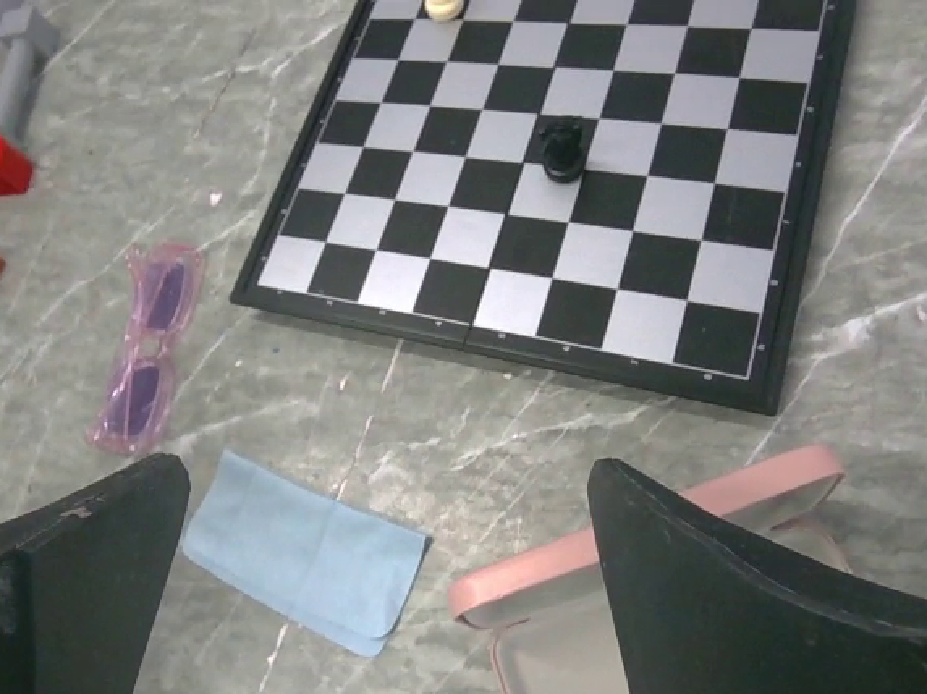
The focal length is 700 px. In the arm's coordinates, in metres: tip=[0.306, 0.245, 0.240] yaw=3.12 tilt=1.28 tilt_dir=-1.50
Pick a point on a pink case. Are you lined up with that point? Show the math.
Pink case: pixel (531, 597)
Going straight down, the gripper lands at: (510, 567)
Gap right in the picture ≈ 0.004 m
Gap up in the picture ≈ -0.010 m
Picture right, in the arm's axes = (cos(yaw), sin(yaw)) = (cos(3.12), sin(3.12)) = (-1.000, 0.022)
Picture up, in the arm's axes = (-sin(yaw), cos(yaw)) = (-0.022, -1.000)
Move = gap right × picture right + gap up × picture up = 0.004 × (-1.000, 0.022) + (-0.010) × (-0.022, -1.000) = (-0.004, 0.010) m
New position = tip + move = (0.306, 0.245) + (-0.004, 0.010) = (0.302, 0.255) m
Distance to move = √((-0.004)² + 0.010²) = 0.011 m
Lined up (within 0.02 m)? 0.011 < 0.02, so yes
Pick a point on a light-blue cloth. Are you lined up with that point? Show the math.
Light-blue cloth: pixel (313, 557)
Going straight down, the gripper lands at: (510, 567)
Gap right in the picture ≈ -0.122 m
Gap up in the picture ≈ 0.020 m
Picture right, in the arm's axes = (cos(yaw), sin(yaw)) = (cos(3.12), sin(3.12)) = (-1.000, 0.022)
Picture up, in the arm's axes = (-sin(yaw), cos(yaw)) = (-0.022, -1.000)
Move = gap right × picture right + gap up × picture up = -0.122 × (-1.000, 0.022) + 0.020 × (-0.022, -1.000) = (0.122, -0.023) m
New position = tip + move = (0.306, 0.245) + (0.122, -0.023) = (0.428, 0.222) m
Distance to move = √(0.122² + (-0.023)²) = 0.124 m
Lined up (within 0.02 m)? 0.124 ≥ 0.02, so no
